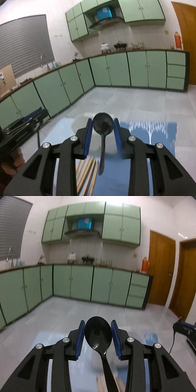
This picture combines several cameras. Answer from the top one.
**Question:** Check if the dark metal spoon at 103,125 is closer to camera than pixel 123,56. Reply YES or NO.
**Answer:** YES.

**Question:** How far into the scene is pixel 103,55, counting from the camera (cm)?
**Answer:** 182.7 cm.

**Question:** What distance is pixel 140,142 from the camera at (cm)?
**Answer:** 6.9 cm.

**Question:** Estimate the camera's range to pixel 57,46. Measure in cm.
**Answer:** 188.4 cm.

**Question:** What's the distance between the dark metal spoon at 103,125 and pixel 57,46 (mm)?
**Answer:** 2439 mm.

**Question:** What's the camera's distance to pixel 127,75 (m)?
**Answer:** 1.751 m.

